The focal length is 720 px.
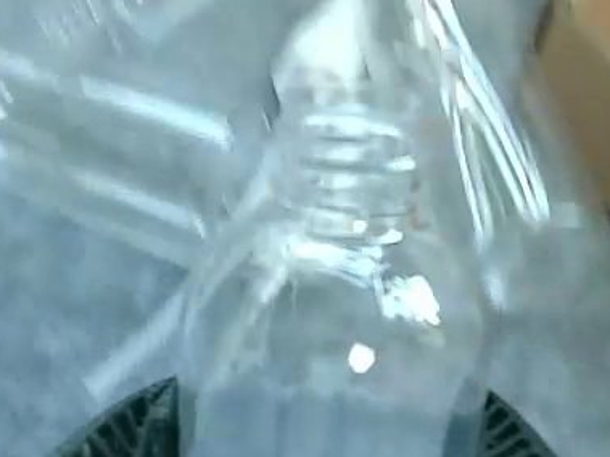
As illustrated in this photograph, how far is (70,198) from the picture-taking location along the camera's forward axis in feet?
0.686

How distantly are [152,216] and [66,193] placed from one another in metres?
0.027

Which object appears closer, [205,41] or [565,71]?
[565,71]

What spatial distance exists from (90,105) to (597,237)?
153 mm

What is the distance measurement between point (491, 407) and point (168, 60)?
16.3 cm

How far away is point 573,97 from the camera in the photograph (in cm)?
19.5

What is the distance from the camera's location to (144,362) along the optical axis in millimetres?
184

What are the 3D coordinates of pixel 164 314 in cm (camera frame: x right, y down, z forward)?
(-3.7, 2.3, 19.0)

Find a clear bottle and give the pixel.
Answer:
(337,338)

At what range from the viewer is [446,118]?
0.724 feet

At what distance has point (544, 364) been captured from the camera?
18.3 cm

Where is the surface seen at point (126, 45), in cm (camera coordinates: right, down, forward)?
(-5.9, -6.0, 23.8)

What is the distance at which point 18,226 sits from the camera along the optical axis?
205mm

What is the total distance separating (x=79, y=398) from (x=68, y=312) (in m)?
0.024

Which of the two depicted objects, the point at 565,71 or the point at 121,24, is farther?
the point at 121,24

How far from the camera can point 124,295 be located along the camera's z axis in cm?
19.3

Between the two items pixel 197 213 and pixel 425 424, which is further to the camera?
pixel 197 213

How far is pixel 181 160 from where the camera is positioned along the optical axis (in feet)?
0.706
